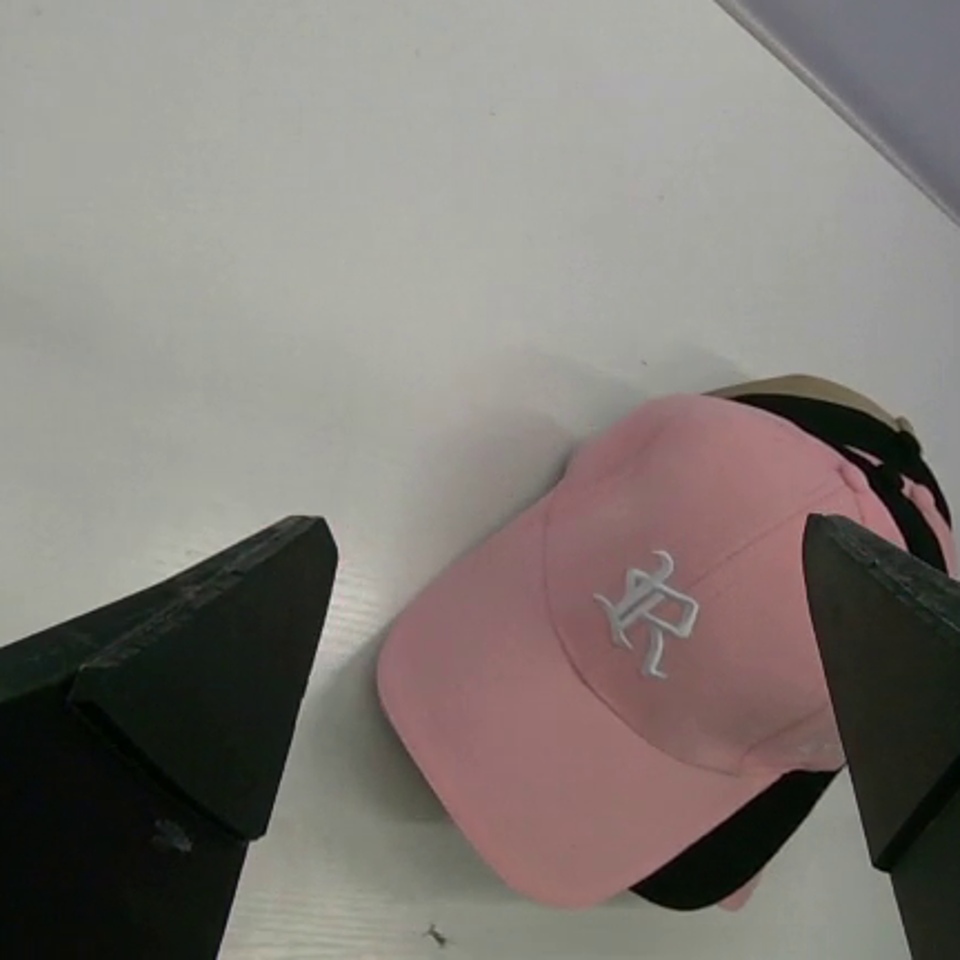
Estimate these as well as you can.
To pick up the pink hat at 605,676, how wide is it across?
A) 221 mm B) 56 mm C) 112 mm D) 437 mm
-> A)
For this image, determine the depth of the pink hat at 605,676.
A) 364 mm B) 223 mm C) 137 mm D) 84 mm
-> A)
